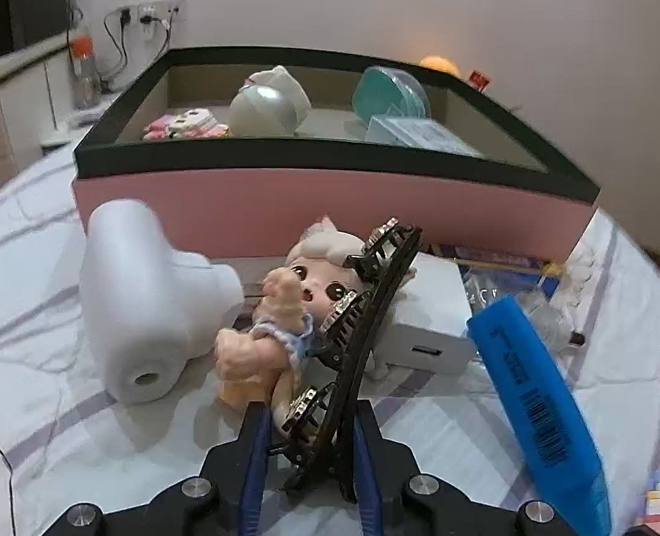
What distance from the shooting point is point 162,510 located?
61 mm

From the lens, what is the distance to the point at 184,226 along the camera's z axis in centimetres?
16.3

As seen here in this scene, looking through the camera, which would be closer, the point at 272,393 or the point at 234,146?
the point at 272,393

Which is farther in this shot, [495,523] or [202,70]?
[202,70]

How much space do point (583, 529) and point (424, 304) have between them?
0.11 meters

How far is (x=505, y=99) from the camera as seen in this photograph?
1316 mm

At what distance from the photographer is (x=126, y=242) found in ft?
0.36

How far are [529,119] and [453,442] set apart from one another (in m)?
1.63

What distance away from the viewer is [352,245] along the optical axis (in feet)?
0.45

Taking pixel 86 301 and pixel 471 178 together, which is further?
pixel 471 178

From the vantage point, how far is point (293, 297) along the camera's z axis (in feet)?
0.38

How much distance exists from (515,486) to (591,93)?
1791 millimetres

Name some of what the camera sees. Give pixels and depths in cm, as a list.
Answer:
- black hair clip (358,340): 11.4 cm
- grey ball toy (269,106): 23.0 cm
- small doll (288,303): 11.6 cm
- white box (430,313): 14.6 cm
- teal round case (390,92): 28.7 cm
- pink storage box (327,202): 16.9 cm

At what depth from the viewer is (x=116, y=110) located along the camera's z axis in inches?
7.02

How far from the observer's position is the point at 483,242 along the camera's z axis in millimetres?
201

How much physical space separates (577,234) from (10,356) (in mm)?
311

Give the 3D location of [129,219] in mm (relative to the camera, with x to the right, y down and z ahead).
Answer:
(-66, -18, 116)

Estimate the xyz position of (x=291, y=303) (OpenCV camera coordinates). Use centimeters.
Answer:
(-1.2, 1.1, 11.6)
